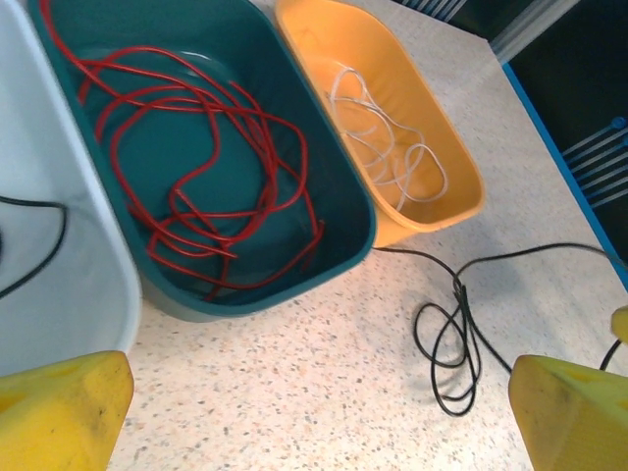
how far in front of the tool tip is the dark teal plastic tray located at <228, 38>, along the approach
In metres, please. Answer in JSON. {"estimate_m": 0.290}
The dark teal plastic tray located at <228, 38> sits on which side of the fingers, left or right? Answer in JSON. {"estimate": "left"}
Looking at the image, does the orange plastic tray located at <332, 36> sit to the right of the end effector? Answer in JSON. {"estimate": true}
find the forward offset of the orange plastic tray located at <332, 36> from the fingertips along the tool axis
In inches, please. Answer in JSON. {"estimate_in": 15.2}
